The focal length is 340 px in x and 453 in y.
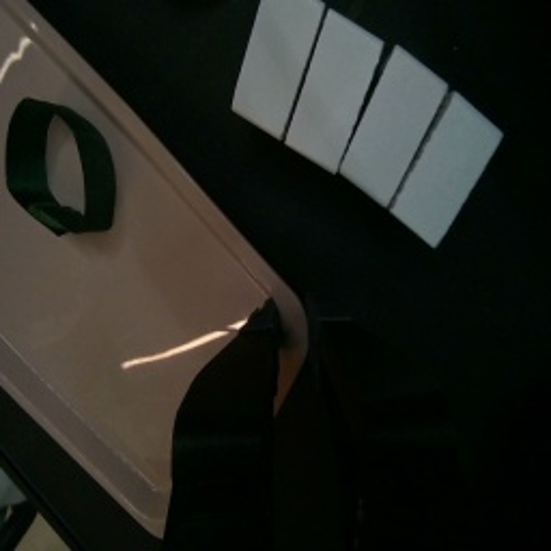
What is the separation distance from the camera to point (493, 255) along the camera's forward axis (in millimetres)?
162

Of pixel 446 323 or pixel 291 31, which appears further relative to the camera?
pixel 446 323

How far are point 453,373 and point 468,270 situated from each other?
4.1 centimetres

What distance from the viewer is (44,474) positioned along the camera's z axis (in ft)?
0.716

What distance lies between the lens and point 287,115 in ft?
0.455

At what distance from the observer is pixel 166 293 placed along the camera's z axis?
0.180 meters

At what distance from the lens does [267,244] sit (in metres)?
0.175

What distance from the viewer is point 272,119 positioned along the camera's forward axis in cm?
14.0

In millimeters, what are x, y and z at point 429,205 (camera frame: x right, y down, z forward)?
(60, -20, 132)

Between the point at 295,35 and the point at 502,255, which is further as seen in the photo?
the point at 502,255

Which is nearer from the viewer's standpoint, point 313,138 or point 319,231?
point 313,138

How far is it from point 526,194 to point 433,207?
60 millimetres

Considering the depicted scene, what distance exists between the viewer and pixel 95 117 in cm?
16.5

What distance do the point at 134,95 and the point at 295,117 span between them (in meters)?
0.090

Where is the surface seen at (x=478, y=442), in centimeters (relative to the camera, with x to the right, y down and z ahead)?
(10.7, 6.7, 17.7)

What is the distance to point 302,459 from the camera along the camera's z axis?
0.633 ft

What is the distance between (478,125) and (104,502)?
25.6 centimetres

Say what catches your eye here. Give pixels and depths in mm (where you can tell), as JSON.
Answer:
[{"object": "plate", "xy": [130, 323], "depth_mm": 186}, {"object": "dark ring", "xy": [65, 166]}]
